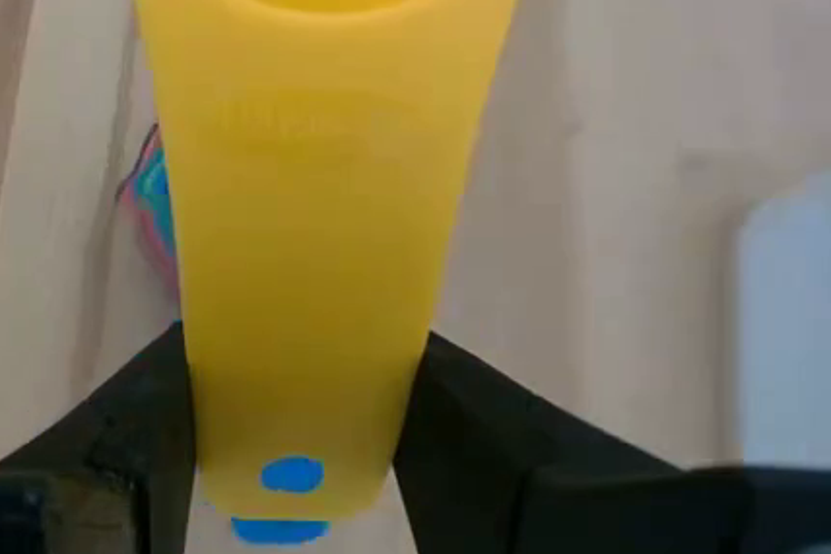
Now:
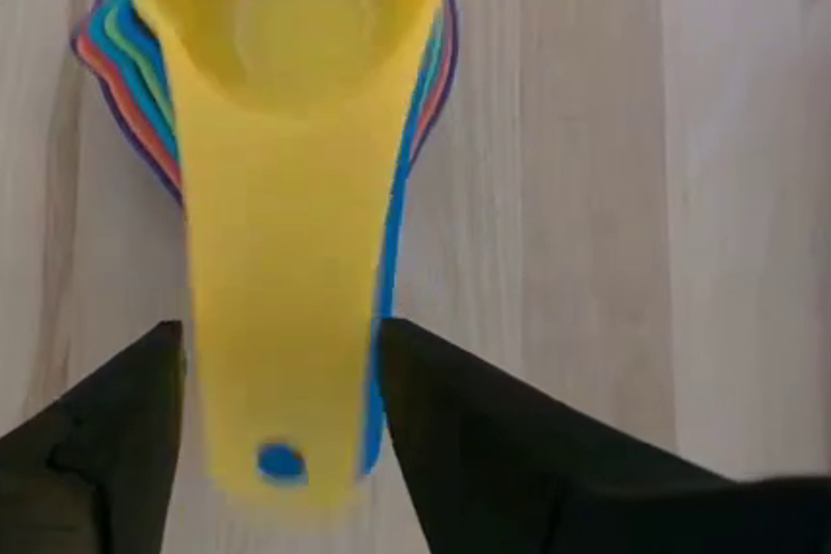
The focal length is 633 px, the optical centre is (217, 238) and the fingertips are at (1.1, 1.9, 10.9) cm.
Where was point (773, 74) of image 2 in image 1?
[660, 229]
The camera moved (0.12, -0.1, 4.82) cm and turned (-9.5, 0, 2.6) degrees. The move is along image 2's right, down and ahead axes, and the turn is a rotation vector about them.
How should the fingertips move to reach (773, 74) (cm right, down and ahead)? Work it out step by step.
Match in image 1: (660, 229)
Lens distortion: small
With the camera's turn undone = (660, 229) rotated by (9.5, 0, -2.6) degrees = (665, 102)
Disparity in x = 665 - 773 = -108 px
Pixels from centre = 665 - 217 = 448 px
Depth = (focal length * move right - pixels from centre * move ahead) / disparity = (633 * 0.12 - 448 * 4.82) / (-108) = (75.96 - 2159.36) / (-108) = -2083.4 / (-108) = 19.3 cm
Right of the camera ~ 17.2 cm
Down from the camera ~ -5.1 cm
From the fingertips = (right, down, depth) - fingertips = (17.2, -5.1, 19.3) - (1.1, 1.9, 10.9) = (16.1, -7.0, 8.4) cm
Would closing now pinch that exact spot? no
